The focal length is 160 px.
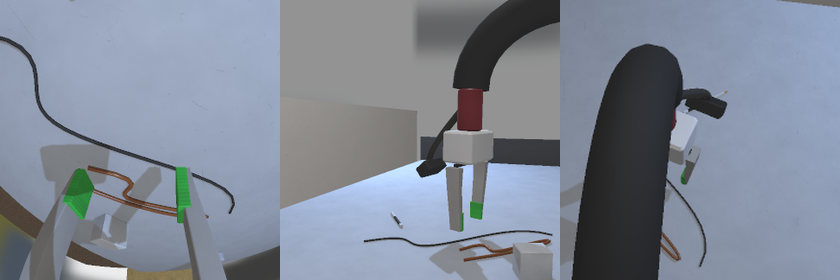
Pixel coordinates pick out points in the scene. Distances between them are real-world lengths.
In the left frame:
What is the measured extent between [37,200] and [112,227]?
0.14 metres

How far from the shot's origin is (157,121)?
0.422 feet

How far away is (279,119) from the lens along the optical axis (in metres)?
0.11

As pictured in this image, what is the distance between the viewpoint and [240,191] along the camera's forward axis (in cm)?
16.9

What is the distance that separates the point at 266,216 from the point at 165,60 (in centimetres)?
31.1

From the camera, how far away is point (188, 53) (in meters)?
0.10

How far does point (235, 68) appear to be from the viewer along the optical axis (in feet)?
0.31

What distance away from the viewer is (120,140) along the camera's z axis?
14.3 centimetres

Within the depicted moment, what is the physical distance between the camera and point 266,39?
7.5cm

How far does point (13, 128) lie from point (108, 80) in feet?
0.43

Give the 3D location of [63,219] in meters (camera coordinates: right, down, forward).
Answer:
(-0.054, 0.051, 0.094)

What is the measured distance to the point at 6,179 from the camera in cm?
21.7

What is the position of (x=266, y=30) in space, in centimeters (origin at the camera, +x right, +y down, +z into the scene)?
(8.3, -8.1, 7.2)

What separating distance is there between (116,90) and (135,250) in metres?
0.37

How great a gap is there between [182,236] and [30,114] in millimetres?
300

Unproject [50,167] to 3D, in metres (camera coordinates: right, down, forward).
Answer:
(-0.111, 0.031, 0.178)

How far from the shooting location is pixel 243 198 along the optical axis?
178mm
